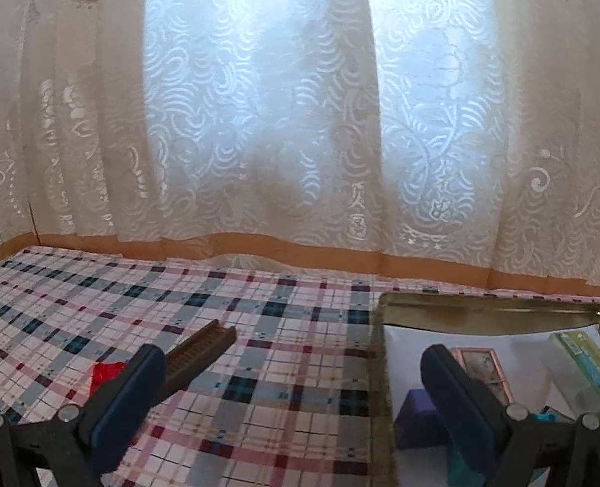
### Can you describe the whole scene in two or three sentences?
A plaid cloth covers a surface in front of a pale, swirl-patterned curtain with light coming through it. A brown ridged object and something red lie on the left, while a gold-rimmed container with a white interior holds several small items on the right. Dark gripper fingers reach in from the bottom corners.

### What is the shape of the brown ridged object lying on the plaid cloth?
It is long and narrow, like a bar.

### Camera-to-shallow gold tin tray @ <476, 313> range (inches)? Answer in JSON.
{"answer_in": 9.5}

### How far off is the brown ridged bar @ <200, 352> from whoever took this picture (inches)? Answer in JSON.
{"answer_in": 8.7}

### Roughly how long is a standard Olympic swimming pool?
It is 50 metres long.

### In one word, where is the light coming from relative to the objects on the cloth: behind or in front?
Behind

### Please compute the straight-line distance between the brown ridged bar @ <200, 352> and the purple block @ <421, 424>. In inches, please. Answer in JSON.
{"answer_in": 6.6}

